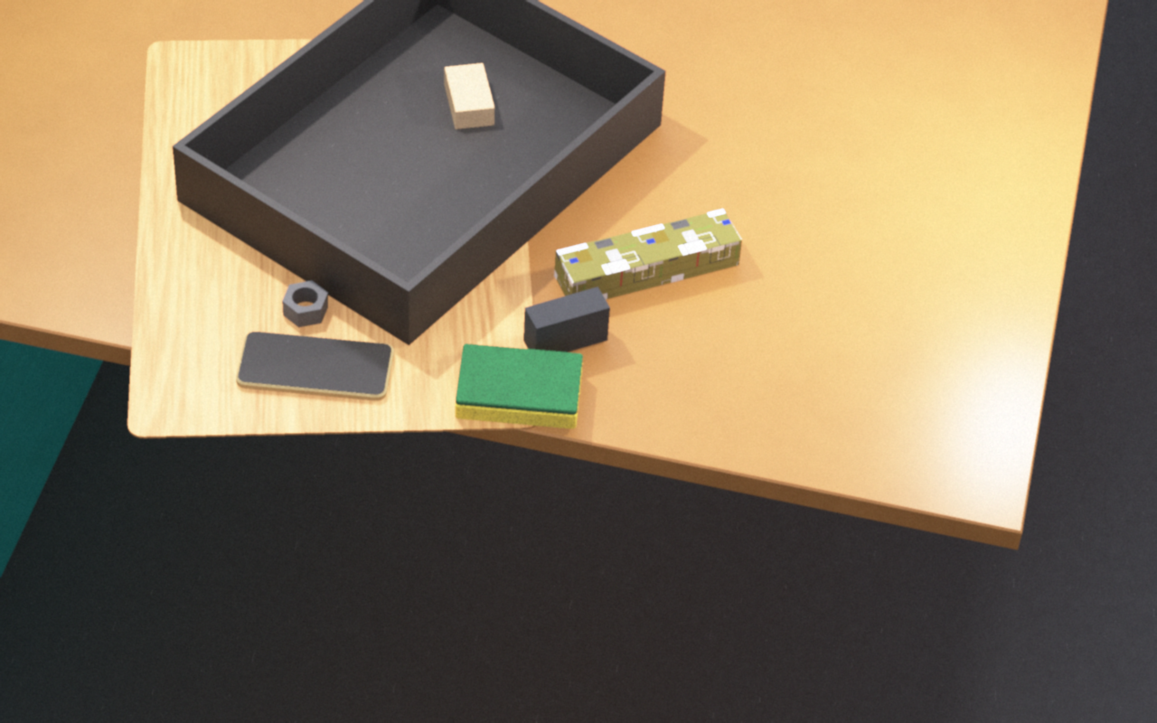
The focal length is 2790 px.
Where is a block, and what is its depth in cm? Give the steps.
Position in the image: (568, 322)
Endpoints: (523, 336), (609, 311)
Span in the image = √((609 − 523)² + (336 − 311)²) = 90 px
Actual span ≈ 8.4 cm
Distance from the camera = focal length × actual span / span in the image = 2790 × 8.4 / 90 = 260.4 cm
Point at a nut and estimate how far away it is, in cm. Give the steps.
Position in the image: (302, 295)
Endpoints: (282, 304), (327, 304)
Span in the image = 327 − 282 = 45 px
Actual span ≈ 4.3 cm
Distance from the camera = focal length × actual span / span in the image = 2790 × 4.3 / 45 = 266.6 cm
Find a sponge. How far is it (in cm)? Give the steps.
Position in the image: (519, 386)
Endpoints: (459, 380), (578, 391)
Span in the image = √((578 − 459)² + (391 − 380)²) = 120 px
Actual span ≈ 11.1 cm
Distance from the camera = focal length × actual span / span in the image = 2790 × 11.1 / 120 = 258.1 cm
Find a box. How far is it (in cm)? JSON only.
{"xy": [469, 96], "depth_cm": 284.2}
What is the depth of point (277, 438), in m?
3.516
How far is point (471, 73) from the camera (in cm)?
286.5
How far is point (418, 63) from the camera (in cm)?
290.9
